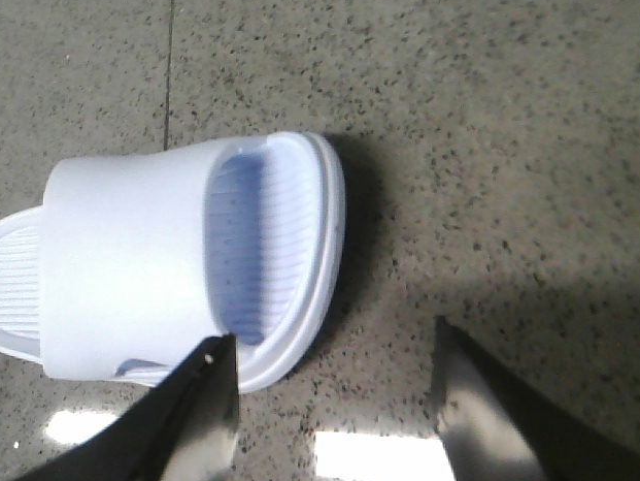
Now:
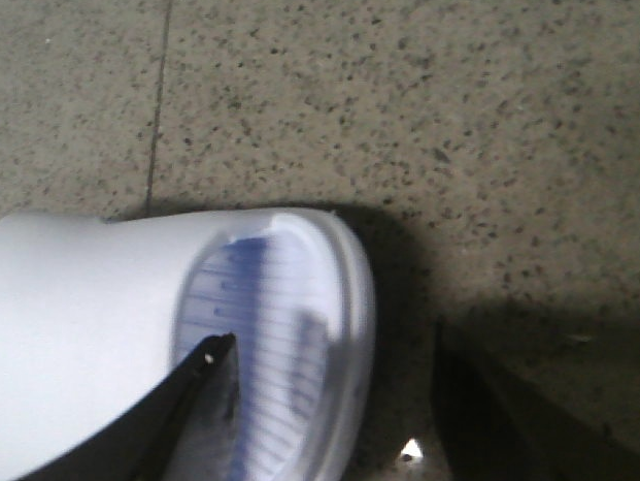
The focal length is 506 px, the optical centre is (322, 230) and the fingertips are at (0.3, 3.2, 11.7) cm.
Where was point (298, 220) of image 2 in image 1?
[287, 133]
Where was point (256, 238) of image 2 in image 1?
[256, 153]
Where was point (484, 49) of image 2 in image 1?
[404, 16]
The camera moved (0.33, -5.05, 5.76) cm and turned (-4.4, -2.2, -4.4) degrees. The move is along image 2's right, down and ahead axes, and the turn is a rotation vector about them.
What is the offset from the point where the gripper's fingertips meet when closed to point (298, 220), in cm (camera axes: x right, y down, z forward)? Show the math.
Match in image 1: (287, 133)
Lens distortion: small
Without the rotation = (287, 133) rotated by (4.4, 2.2, 4.4) degrees = (315, 91)
Disparity in y = 91 - 220 = -129 px
Pixels from centre = 91 - 230 = -139 px
Depth = (focal length * move down - pixels from centre * move ahead) / disparity = (506 * (-5.05) - (-139) * 5.76) / (-129) = (-2555.3 - (-800.64)) / (-129) = -1754.66 / (-129) = 13.6 cm
Right of the camera = (x - centre x) * depth / focal length = (298 - 322) * 13.6 / 506 = -0.6 cm
Down from the camera = (y - centre y) * depth / focal length = (220 - 230) * 13.6 / 506 = -0.3 cm
From the fingertips = (right, down, depth) - fingertips = (-0.6, -0.3, 13.6) - (0.3, 3.2, 11.7) = (-0.9, -3.5, 1.9) cm
Between the fingers? no
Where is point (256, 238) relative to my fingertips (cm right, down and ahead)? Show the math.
Match in image 1: (256, 153)
Lens distortion: small
Without the rotation = (256, 153) rotated by (4.4, 2.2, 4.4) degrees = (282, 109)
Disparity in y = 109 - 238 = -129 px
Pixels from centre = 109 - 230 = -121 px
Depth = (focal length * move down - pixels from centre * move ahead) / disparity = (506 * (-5.05) - (-121) * 5.76) / (-129) = (-2555.3 - (-696.96)) / (-129) = -1858.34 / (-129) = 14.4 cm
Right of the camera = (x - centre x) * depth / focal length = (256 - 322) * 14.4 / 506 = -1.9 cm
Down from the camera = (y - centre y) * depth / focal length = (238 - 230) * 14.4 / 506 = 0.2 cm
From the fingertips = (right, down, depth) - fingertips = (-1.9, 0.2, 14.4) - (0.3, 3.2, 11.7) = (-2.2, -3.0, 2.7) cm
Between the fingers? no
